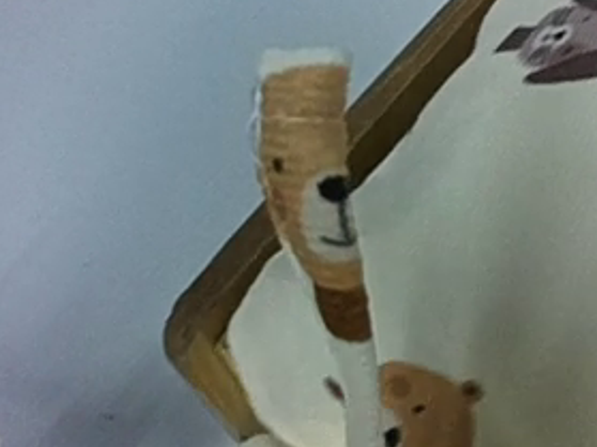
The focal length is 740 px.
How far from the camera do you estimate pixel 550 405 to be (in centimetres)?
11.7

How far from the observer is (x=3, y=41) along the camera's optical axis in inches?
16.81

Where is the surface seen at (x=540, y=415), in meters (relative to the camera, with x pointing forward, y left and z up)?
(0.117, -0.040, -0.033)

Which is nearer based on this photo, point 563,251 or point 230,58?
point 563,251

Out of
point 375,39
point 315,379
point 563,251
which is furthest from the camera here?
point 375,39

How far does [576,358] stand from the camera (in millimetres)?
117

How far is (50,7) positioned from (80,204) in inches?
6.60

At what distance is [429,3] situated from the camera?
0.394 meters

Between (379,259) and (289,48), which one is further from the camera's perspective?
(289,48)

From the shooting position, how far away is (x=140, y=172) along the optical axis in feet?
1.155

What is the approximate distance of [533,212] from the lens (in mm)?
129

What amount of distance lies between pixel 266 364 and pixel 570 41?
0.094 m

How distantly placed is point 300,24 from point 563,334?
0.309m

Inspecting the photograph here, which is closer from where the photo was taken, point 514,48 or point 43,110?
point 514,48

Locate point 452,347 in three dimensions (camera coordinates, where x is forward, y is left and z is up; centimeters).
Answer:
(12.7, -2.7, -2.2)

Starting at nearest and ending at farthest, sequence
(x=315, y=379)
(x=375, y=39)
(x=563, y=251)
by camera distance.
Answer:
(x=563, y=251) < (x=315, y=379) < (x=375, y=39)

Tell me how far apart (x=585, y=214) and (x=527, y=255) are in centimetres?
1.3

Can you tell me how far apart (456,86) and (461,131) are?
1.7cm

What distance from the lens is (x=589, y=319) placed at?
118 mm

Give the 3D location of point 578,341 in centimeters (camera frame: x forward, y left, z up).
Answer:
(11.7, -4.7, -2.0)

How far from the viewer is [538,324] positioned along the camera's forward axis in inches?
4.79

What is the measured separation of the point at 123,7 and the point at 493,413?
1.232ft

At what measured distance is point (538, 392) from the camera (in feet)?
0.387
